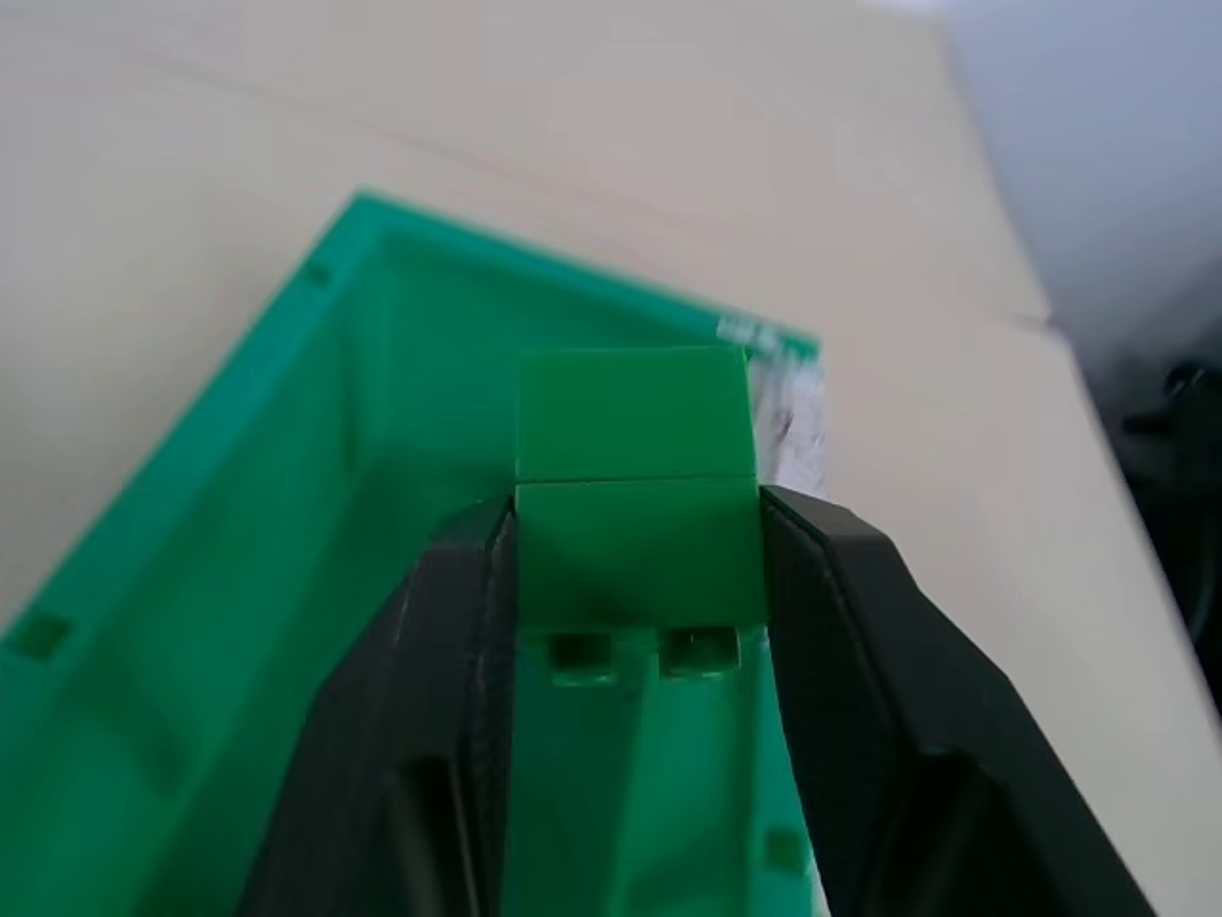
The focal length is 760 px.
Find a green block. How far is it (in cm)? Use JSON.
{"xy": [663, 411], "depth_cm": 9.8}
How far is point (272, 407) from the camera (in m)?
0.139
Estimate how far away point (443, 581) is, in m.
0.071
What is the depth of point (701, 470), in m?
0.096
